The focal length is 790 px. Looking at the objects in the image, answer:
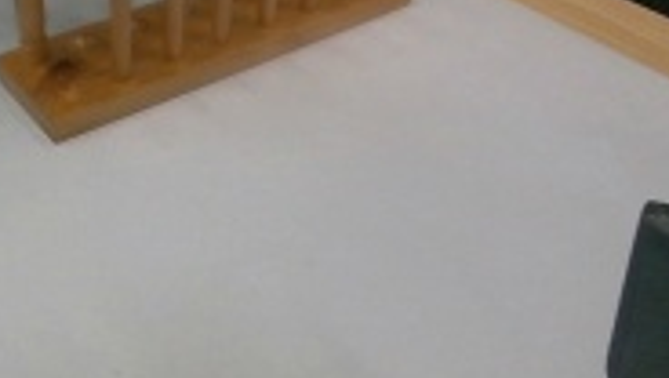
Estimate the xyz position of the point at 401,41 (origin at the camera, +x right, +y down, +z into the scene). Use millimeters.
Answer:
(35, -82, 461)

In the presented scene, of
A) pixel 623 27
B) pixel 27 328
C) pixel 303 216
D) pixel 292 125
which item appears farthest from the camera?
pixel 623 27

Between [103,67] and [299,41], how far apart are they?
0.112m

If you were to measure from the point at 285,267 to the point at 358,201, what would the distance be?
0.170ft

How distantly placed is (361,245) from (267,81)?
0.123 m

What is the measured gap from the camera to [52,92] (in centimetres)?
36.8

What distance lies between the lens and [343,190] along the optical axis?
0.359m

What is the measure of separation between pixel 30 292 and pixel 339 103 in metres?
0.187

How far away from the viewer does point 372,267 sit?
1.073ft

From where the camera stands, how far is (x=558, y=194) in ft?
1.231

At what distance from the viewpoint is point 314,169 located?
0.368m

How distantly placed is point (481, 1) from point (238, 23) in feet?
0.522

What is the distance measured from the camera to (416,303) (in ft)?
1.033

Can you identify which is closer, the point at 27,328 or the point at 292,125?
the point at 27,328

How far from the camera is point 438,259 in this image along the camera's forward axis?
334 millimetres

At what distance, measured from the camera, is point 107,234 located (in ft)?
1.053

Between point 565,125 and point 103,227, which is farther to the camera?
point 565,125

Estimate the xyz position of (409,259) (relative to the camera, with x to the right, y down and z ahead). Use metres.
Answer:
(0.028, 0.028, 0.332)

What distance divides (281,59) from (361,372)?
20.5cm

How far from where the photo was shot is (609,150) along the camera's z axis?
0.404 meters

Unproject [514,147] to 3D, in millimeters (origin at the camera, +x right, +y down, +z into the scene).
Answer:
(81, -20, 398)

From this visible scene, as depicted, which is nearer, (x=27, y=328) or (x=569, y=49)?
(x=27, y=328)

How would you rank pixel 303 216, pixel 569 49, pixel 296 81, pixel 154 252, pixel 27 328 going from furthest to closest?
pixel 569 49 > pixel 296 81 > pixel 303 216 > pixel 154 252 > pixel 27 328
